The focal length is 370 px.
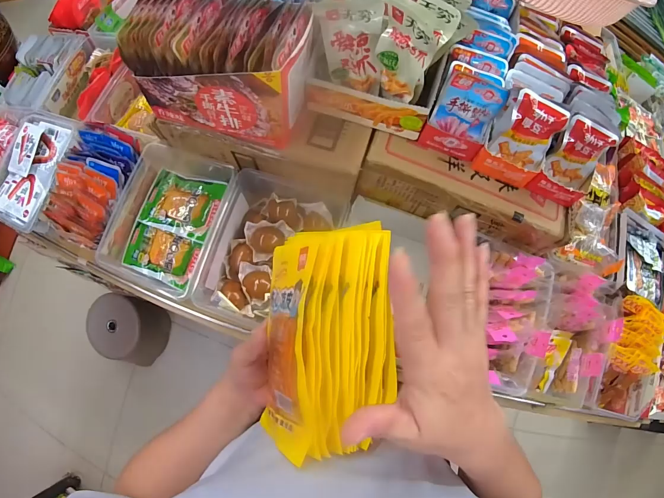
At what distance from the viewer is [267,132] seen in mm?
380

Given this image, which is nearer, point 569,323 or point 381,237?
point 381,237

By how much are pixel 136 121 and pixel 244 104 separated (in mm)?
316

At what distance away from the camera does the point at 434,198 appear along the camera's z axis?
0.443 meters

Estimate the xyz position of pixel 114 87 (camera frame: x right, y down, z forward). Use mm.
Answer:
(-376, -277, 503)

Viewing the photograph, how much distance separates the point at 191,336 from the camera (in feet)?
3.841

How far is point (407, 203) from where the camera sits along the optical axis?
0.483 metres

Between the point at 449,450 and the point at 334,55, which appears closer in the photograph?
the point at 449,450

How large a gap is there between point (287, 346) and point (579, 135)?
378mm

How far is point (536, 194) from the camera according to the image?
0.414m

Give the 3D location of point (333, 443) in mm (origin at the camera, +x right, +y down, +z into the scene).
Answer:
(2, 152, 256)

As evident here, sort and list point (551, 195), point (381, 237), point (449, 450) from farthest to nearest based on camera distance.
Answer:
point (551, 195) > point (381, 237) > point (449, 450)

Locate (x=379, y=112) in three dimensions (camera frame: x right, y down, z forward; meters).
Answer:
(0.053, -0.151, 0.384)

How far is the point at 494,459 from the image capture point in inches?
8.61

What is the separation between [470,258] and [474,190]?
23.3 cm

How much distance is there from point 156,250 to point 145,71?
272 mm

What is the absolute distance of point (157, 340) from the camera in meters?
1.186

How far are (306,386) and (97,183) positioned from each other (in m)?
0.406

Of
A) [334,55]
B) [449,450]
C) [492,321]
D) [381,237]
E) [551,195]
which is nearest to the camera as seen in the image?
[449,450]

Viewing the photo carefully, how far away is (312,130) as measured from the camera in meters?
0.415

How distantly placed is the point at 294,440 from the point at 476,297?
177 mm

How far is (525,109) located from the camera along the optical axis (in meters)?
0.328

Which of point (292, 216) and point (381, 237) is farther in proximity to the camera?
point (292, 216)
